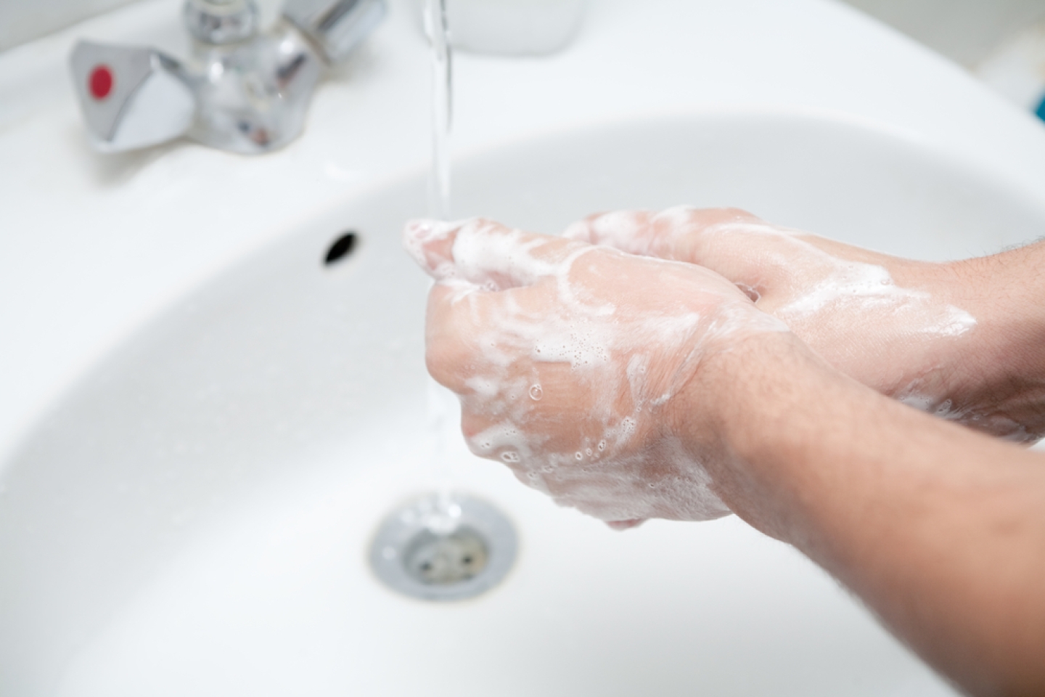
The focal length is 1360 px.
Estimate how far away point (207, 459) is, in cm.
57.6
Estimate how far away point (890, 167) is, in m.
0.64
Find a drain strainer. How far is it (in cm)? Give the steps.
Pixel: (444, 549)
Endpoints: (370, 555), (517, 542)
Apparent size = √((517 − 370)² + (555 − 542)²) = 148 px
Actual size ≈ 6.7 cm
Distance from the camera = focal length × actual size ÷ apparent size = 1360 × 6.7 ÷ 148 = 61.6 cm
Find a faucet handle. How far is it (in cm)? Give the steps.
Pixel: (130, 95)
Endpoints: (69, 63), (189, 125)
Apparent size = √((189 − 69)² + (125 − 63)²) = 135 px
Actual size ≈ 5.3 cm
Distance from the camera = focal length × actual size ÷ apparent size = 1360 × 5.3 ÷ 135 = 53.4 cm
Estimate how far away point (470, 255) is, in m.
0.48
